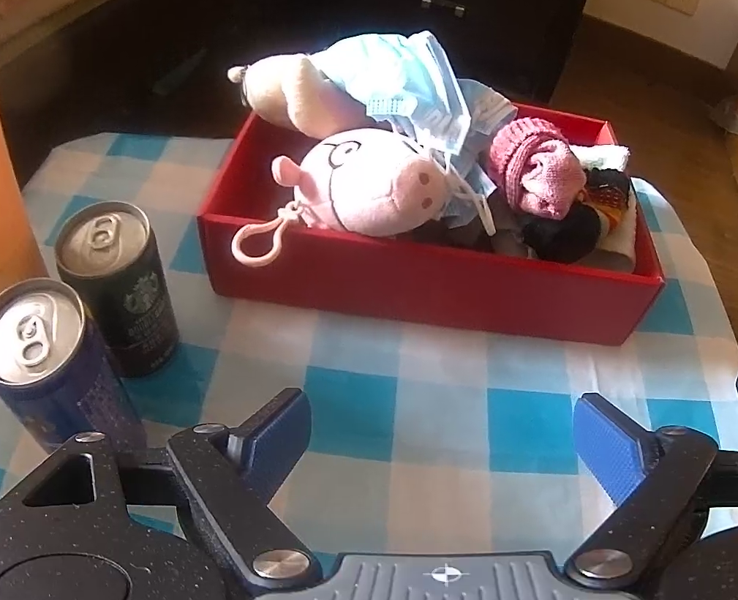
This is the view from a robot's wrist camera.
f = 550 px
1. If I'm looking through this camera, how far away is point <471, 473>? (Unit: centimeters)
29.0 cm.
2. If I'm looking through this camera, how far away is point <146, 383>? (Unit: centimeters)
30.6 cm.
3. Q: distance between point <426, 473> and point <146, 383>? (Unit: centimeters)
17.1 cm.
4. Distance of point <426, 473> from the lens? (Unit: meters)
0.290 m.
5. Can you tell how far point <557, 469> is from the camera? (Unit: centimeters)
29.3 cm.
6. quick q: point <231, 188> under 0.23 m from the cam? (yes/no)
No.
